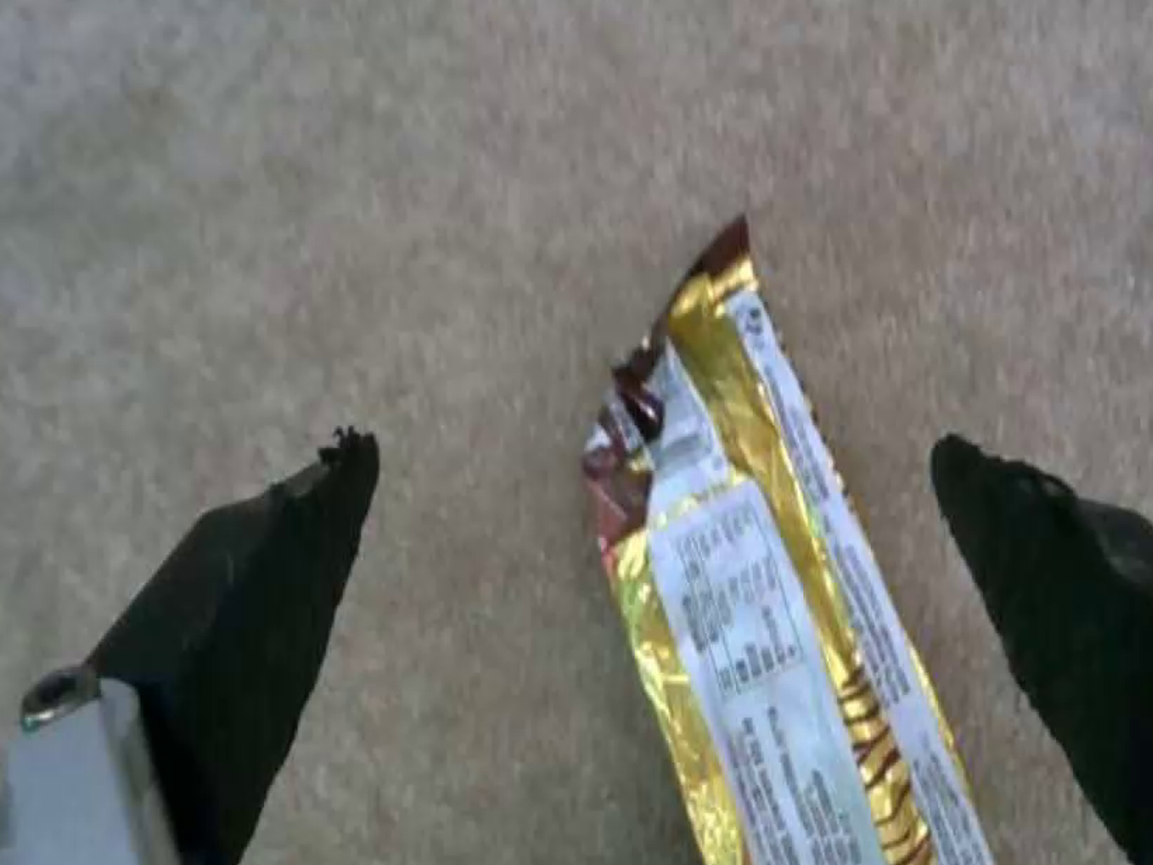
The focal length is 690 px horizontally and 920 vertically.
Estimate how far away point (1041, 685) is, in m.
0.098
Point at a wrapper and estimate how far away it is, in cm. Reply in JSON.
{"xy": [791, 692], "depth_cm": 16.8}
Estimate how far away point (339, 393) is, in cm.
20.4
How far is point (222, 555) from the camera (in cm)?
8.7
